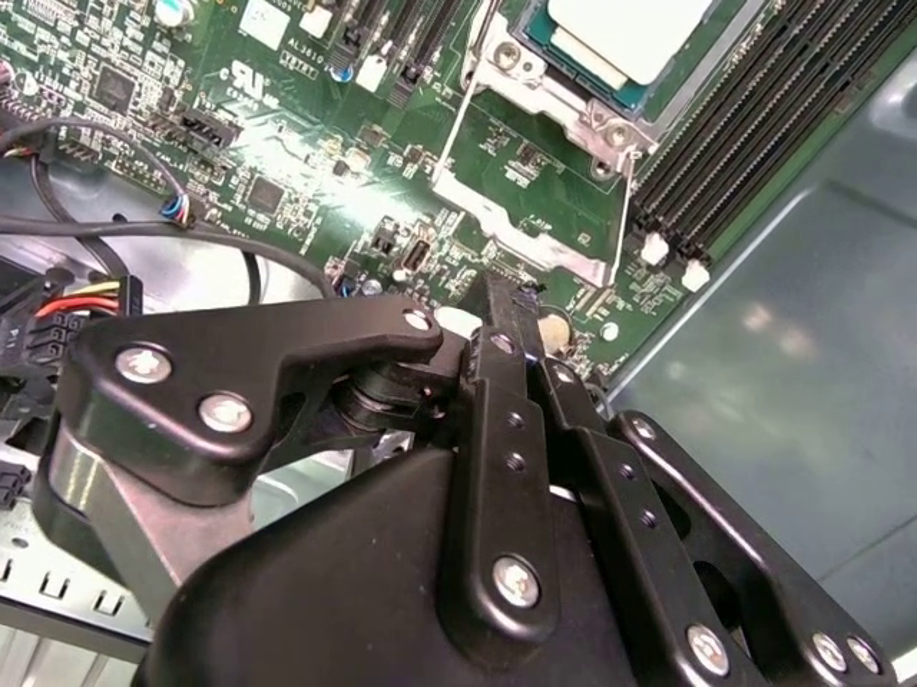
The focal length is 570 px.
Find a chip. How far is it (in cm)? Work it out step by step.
Position in the image: (112, 92)
Edge pixels: (107, 106), (121, 73)
Size in pixels = √((121 - 107)² + (106 - 73)²) = 36 px
Real size ≈ 1.2 cm
Depth = focal length · real size / size in pixels = 570 · 1.2 / 36 = 19.0 cm
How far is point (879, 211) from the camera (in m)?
0.171
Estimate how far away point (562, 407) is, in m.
0.115
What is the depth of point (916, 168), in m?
0.166
